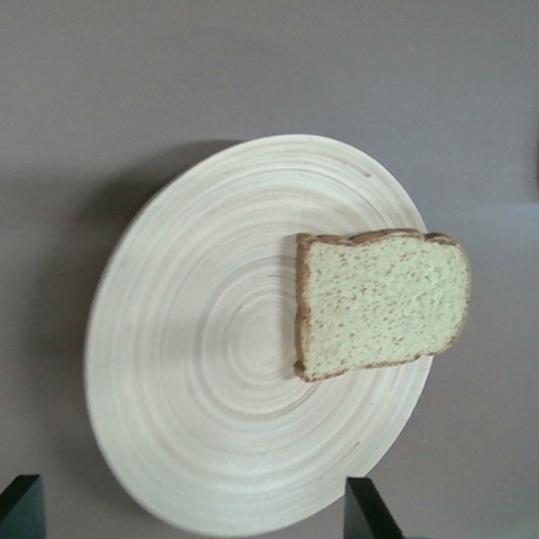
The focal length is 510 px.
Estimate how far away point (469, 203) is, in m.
0.489
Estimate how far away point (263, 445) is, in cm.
41.8
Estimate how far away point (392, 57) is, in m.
0.412
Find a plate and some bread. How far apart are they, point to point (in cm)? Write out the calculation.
Plate: pixel (229, 447), depth ≈ 40.2 cm
Bread: pixel (384, 295), depth ≈ 40.1 cm
Difference in the image plane ≈ 17.1 cm
Depth difference = 40.2 - 40.1 = 0.1 cm
Distance = sqrt(difference in the image plane^2 + depth difference^2) = sqrt(17.1^2 + 0.1^2) = 17.1 cm
